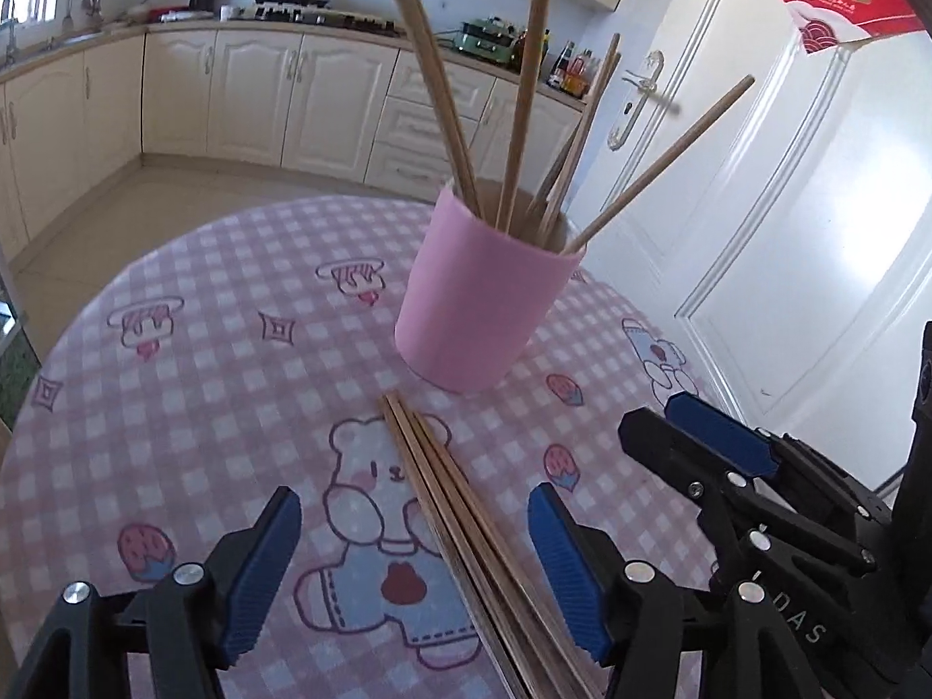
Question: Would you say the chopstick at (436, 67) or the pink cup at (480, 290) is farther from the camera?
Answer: The pink cup is further.

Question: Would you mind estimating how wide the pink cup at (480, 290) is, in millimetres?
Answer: That'd be about 76 mm.

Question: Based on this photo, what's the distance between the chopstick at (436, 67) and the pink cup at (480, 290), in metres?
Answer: Around 0.107 m, point to point.

